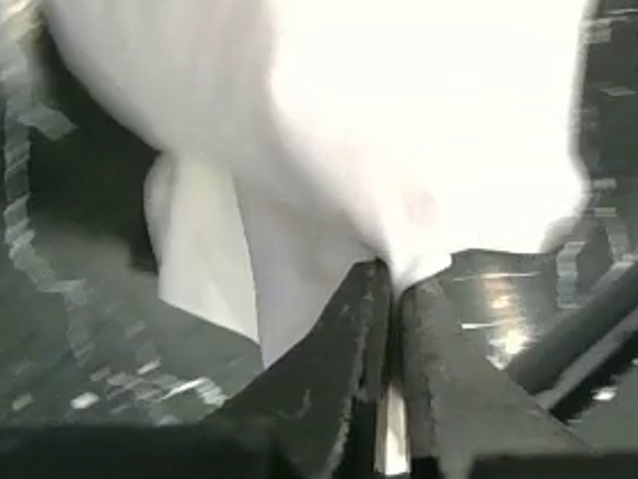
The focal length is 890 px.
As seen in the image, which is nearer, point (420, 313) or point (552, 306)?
point (420, 313)

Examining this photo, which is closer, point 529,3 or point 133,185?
point 133,185

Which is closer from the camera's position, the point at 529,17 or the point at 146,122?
the point at 146,122

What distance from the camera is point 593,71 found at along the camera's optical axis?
28.9 cm

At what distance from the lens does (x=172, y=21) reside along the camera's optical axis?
18.7 cm

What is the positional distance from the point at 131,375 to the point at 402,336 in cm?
14.0

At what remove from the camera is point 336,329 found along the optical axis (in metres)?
0.112

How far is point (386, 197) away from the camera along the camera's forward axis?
5.45 inches

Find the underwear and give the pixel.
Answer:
[338, 26]

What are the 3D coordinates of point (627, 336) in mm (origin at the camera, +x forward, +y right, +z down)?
(345, 122, 38)

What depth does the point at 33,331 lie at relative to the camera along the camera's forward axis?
22.3 cm

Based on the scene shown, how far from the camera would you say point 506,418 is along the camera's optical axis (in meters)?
0.084

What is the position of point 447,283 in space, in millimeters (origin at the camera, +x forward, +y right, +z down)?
(283, 41, 14)

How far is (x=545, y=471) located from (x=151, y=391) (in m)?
0.218

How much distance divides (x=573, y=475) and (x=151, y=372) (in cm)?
21.6

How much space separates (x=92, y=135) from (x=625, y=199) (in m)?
0.193

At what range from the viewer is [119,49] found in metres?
0.193

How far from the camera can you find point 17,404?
22.6 cm
